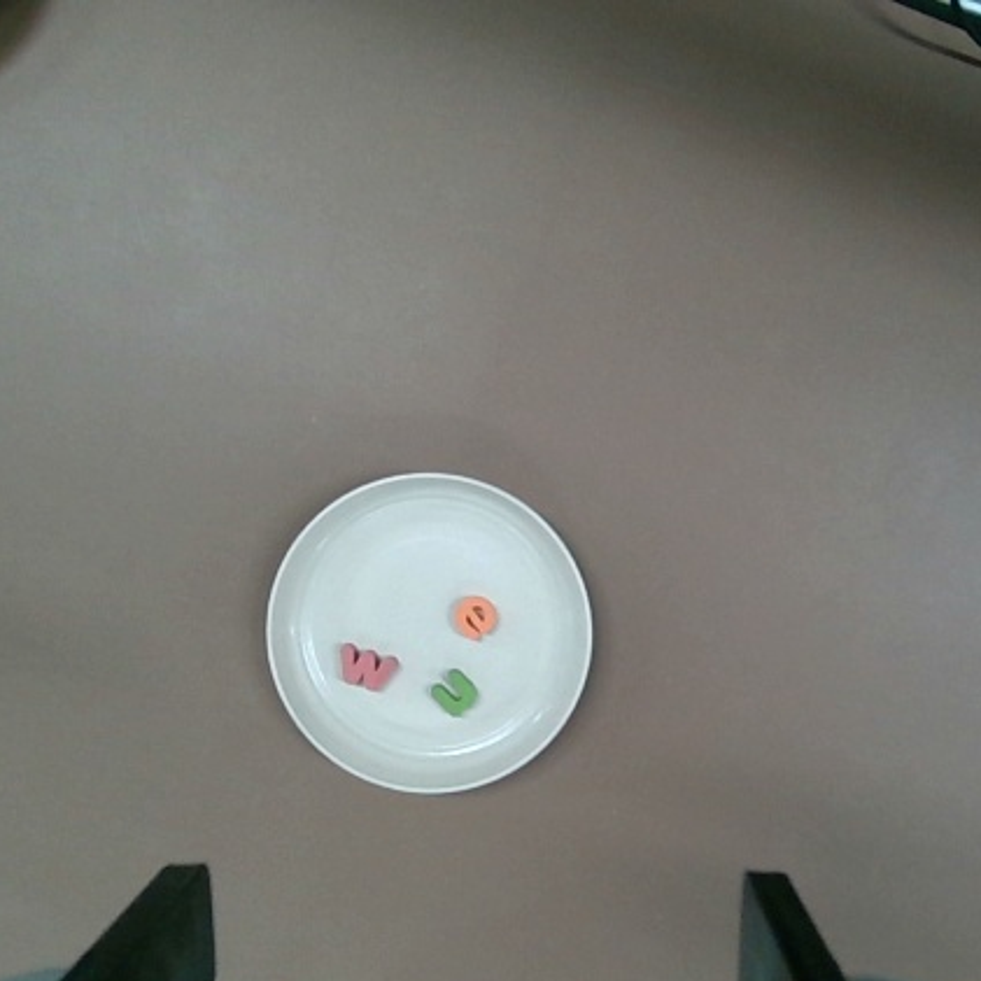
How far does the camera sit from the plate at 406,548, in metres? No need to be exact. 0.57 metres.
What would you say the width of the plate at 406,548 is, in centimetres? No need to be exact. 20 centimetres.
